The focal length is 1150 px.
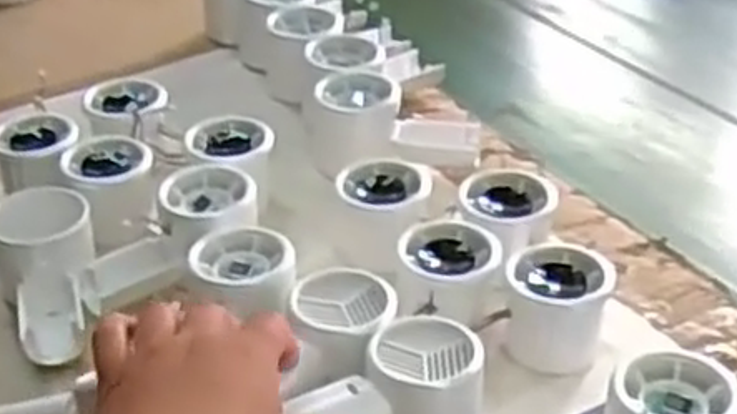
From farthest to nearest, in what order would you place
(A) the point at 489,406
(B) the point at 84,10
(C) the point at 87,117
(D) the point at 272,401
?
(B) the point at 84,10 > (C) the point at 87,117 > (A) the point at 489,406 > (D) the point at 272,401

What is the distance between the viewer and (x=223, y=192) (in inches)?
27.10

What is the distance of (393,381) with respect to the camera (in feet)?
1.814

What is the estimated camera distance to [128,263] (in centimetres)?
68.0

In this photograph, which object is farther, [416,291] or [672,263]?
[672,263]

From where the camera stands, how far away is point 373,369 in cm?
55.8

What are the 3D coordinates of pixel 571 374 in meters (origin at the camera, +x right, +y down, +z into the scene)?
(0.108, 0.090, 0.618)

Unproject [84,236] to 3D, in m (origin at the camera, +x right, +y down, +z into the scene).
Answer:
(-0.169, 0.018, 0.672)

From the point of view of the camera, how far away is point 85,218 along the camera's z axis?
67.4 cm

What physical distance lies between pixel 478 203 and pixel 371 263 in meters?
0.077

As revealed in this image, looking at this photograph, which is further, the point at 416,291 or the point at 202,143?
the point at 202,143

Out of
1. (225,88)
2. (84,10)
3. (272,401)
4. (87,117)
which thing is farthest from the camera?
(84,10)

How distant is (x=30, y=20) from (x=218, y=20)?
0.709 ft

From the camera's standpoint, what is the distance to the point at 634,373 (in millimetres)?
548

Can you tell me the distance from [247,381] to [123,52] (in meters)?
0.634

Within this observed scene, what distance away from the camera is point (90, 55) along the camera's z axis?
1.030m

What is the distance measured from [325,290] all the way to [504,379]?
11.2 cm

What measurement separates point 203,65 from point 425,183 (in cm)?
29.1

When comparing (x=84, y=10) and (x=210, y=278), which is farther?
(x=84, y=10)

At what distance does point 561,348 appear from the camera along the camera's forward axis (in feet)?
2.040

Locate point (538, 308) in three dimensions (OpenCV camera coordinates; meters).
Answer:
(0.092, 0.055, 0.624)

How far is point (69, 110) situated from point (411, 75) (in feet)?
0.854

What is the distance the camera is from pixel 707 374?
0.549 metres
